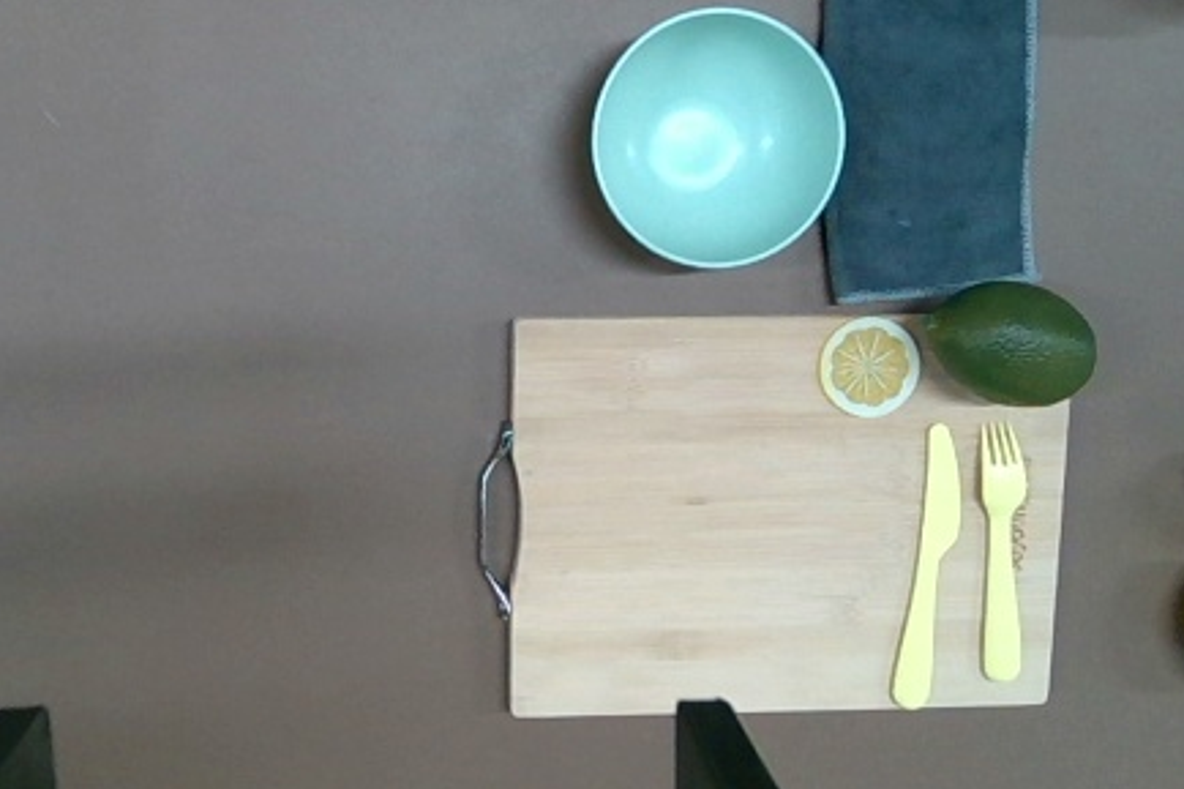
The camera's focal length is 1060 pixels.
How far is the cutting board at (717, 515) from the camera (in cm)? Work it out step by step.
Real size ~ 32.4 cm
Opposite edges: (521, 517), (1061, 513)
Apparent size = sqrt((1061 - 521)**2 + (517 - 513)**2) = 540 px
Depth = focal length * real size / apparent size = 1060 * 32.4 / 540 = 63.6 cm
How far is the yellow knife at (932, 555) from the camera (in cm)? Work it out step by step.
Real size ~ 16.9 cm
Opposite edges: (911, 709), (950, 433)
Apparent size = sqrt((950 - 911)**2 + (709 - 433)**2) = 279 px
Depth = focal length * real size / apparent size = 1060 * 16.9 / 279 = 64.2 cm
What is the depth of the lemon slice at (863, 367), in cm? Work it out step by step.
Real size ~ 5.8 cm
Opposite edges: (819, 367), (918, 367)
Apparent size = 918 - 819 = 99 px
Depth = focal length * real size / apparent size = 1060 * 5.8 / 99 = 62.1 cm
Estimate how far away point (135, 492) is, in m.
0.605
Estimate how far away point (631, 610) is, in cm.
61.9
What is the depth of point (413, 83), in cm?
58.4
